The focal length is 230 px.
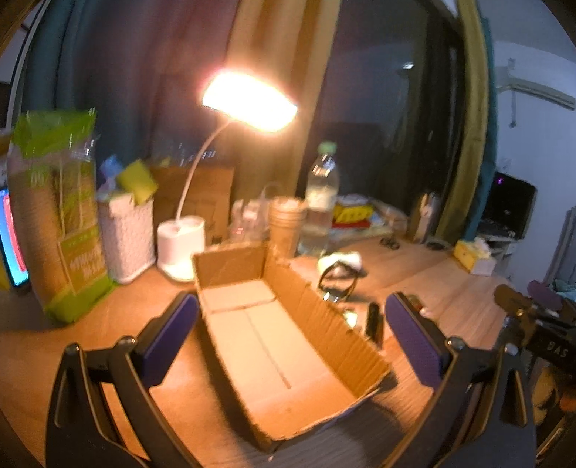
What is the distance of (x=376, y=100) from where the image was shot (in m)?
0.796

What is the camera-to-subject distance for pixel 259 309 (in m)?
0.308

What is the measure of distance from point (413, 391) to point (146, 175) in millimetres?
486

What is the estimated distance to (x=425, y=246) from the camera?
1.973 ft

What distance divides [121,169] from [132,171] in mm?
20

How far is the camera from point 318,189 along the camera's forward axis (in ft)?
1.388

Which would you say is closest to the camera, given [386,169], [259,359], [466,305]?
[259,359]

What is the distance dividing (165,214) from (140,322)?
0.215 metres

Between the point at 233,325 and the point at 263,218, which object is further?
the point at 263,218

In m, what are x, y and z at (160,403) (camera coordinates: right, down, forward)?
(-0.123, 0.165, 0.147)

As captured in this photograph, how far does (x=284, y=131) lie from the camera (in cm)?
52.6

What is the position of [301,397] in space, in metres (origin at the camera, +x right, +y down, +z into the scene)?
(0.014, 0.166, 0.187)

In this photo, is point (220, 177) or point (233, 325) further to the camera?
point (220, 177)

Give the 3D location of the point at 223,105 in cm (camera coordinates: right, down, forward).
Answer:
(-7.3, -14.4, 21.9)

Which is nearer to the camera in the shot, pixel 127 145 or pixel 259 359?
pixel 259 359

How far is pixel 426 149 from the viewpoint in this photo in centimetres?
101.1

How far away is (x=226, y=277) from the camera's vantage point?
13.30 inches

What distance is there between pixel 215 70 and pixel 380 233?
2.009 feet

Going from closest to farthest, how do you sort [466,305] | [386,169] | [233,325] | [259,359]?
[259,359]
[233,325]
[466,305]
[386,169]

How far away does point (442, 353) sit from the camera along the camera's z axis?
58 millimetres

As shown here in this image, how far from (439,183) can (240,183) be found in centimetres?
112.7

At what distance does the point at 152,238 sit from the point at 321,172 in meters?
0.331

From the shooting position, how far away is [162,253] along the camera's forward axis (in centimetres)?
33.6
